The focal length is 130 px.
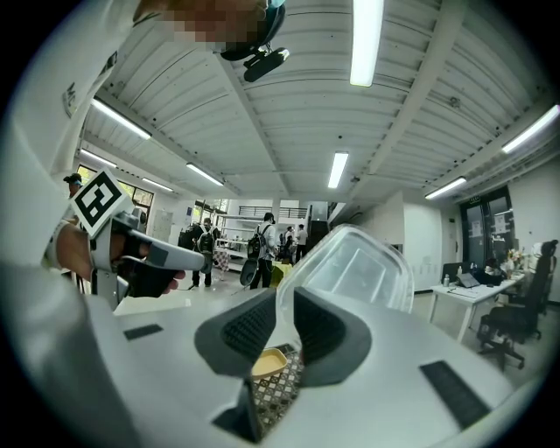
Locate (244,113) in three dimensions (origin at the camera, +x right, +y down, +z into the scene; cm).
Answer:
(-52.6, -141.7, 138.0)

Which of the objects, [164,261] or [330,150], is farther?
[330,150]

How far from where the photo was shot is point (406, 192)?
2.748 m

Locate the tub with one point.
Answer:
(359, 268)

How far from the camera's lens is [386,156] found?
1.715m

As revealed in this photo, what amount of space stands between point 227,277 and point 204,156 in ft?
10.488

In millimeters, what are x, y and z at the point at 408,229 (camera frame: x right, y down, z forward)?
(3095, 178, 2607)

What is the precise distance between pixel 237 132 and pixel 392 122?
2442mm

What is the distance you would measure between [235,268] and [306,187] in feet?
11.283

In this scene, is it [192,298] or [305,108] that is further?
[192,298]

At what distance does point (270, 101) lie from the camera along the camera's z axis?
1.357 m

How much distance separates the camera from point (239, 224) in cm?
461.4

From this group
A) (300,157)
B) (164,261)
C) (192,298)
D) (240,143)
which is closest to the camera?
(164,261)

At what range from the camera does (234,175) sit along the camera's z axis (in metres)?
3.340

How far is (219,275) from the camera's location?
11.291 feet

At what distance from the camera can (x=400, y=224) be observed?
2.827 m

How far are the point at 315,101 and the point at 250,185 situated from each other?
3201 millimetres

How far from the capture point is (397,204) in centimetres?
297.4
